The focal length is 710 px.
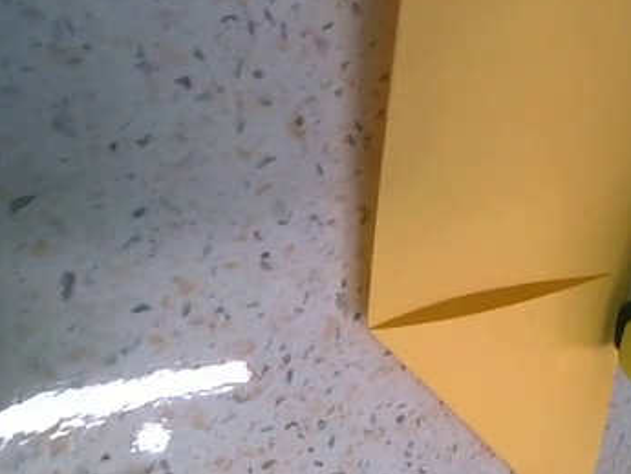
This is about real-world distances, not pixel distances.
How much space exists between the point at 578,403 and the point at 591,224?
5.6 centimetres

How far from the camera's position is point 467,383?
0.17 metres

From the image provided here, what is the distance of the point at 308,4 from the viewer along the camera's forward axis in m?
0.12

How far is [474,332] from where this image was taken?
0.17m

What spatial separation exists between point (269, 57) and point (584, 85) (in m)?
0.08

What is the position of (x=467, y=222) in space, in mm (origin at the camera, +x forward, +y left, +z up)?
(155, -34, 3)

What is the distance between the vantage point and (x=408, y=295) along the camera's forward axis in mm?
151

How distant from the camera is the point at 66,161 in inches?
4.16

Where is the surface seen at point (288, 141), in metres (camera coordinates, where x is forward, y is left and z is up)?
(0.128, 0.005, 0.017)

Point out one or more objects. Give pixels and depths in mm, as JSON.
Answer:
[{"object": "paper", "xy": [525, 165], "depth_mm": 159}]

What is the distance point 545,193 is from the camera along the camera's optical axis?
16.5 centimetres

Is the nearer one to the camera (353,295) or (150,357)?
(150,357)

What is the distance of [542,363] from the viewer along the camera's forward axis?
182mm

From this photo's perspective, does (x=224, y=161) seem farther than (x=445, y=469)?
No

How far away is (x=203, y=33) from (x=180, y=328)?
49 mm

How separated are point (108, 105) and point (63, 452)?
0.06 metres

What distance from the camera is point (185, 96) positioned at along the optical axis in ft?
0.38

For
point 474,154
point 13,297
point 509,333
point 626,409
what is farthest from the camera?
point 626,409
